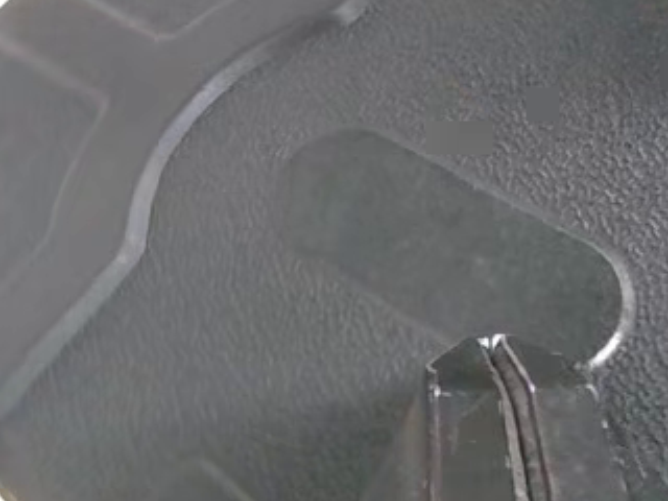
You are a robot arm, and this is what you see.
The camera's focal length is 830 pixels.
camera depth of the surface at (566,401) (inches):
3.3
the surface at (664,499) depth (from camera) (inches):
2.7
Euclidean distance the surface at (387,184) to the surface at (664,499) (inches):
3.0
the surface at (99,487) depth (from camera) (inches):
4.8
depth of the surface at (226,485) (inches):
4.5
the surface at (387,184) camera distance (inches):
5.3
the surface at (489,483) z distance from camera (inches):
2.6
